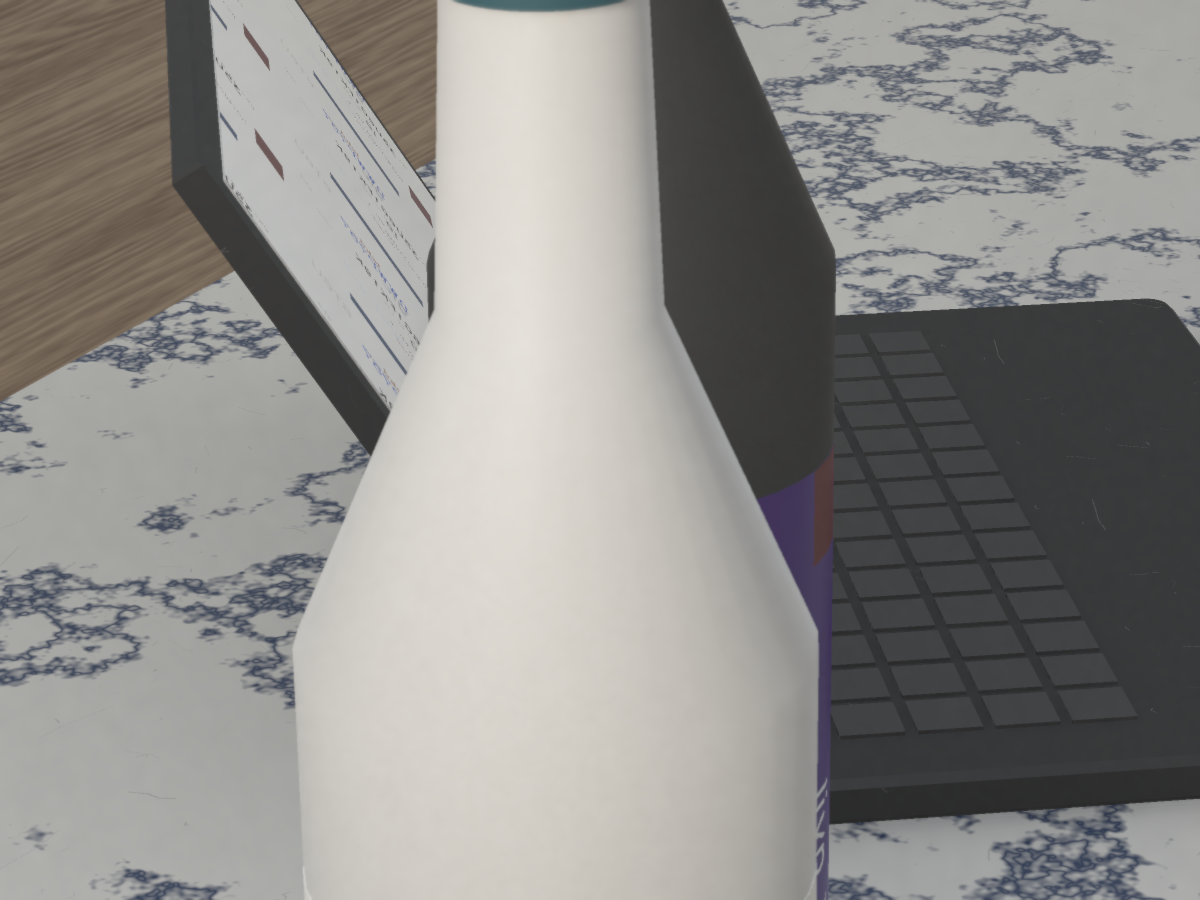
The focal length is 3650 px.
Q1. How far from the camera would you say the surface at [445, 596] is?
a. 111 centimeters
b. 50 centimeters
c. 165 centimeters
d. 74 centimeters
A1. b

Q2. I need to know if the surface at [913, 153] is closer than 300 centimeters to the camera.
a. Yes
b. No
A2. a

Q3. Find the distance between the surface at [128, 798] and the camera.
a. 162 centimeters
b. 88 centimeters
c. 48 centimeters
d. 26 centimeters
A3. b

Q4. Distance from camera: which is greater, the surface at [304, 822] or the surface at [12, 409]?
a. the surface at [304, 822]
b. the surface at [12, 409]
A4. b

Q5. Judge whether the surface at [1002, 428] lies more than 200 centimeters away from the camera.
a. Yes
b. No
A5. b

Q6. Distance of the surface at [876, 90] from the lens?
a. 140 centimeters
b. 251 centimeters
c. 78 centimeters
A6. a

